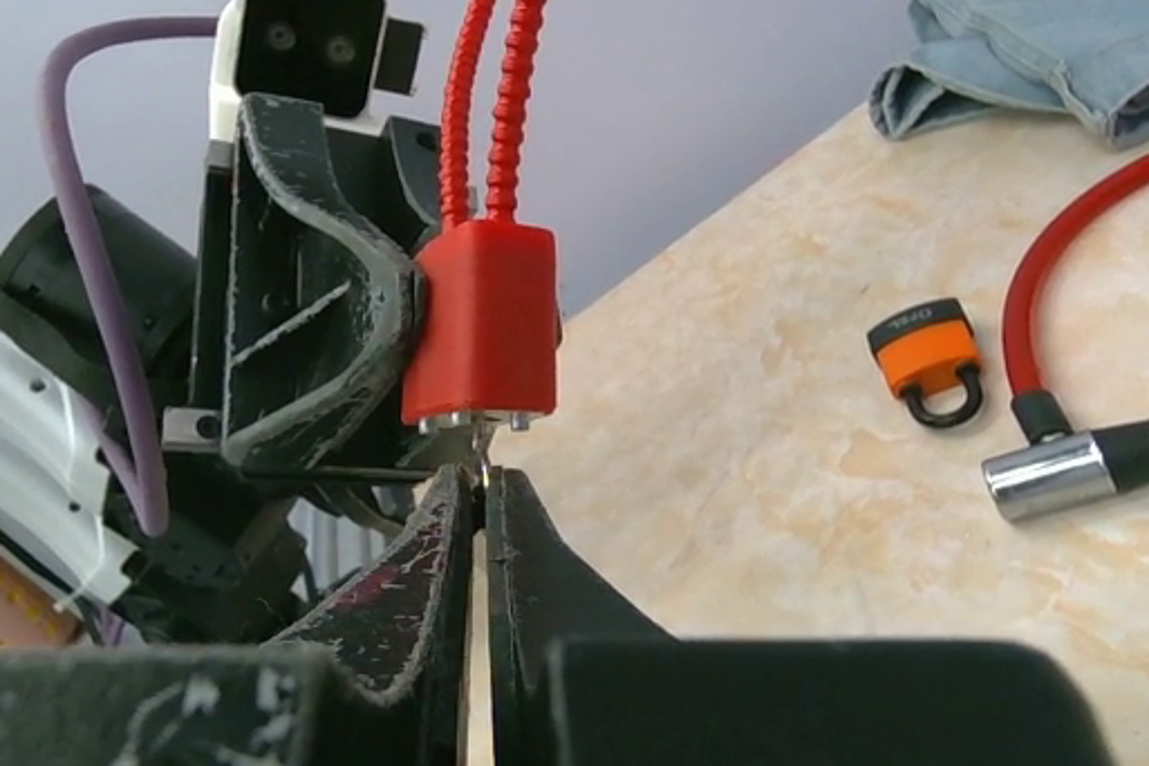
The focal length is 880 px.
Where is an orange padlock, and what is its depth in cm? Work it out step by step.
Location: (923, 346)
Edges: (888, 387), (975, 346)
Span in the image = √((975 − 888)² + (387 − 346)²) = 96 px
True span ≈ 4.2 cm
Distance from the camera = focal length × true span / span in the image = 880 × 4.2 / 96 = 38.5 cm
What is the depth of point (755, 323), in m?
0.550
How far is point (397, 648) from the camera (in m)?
0.075
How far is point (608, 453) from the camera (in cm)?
54.2
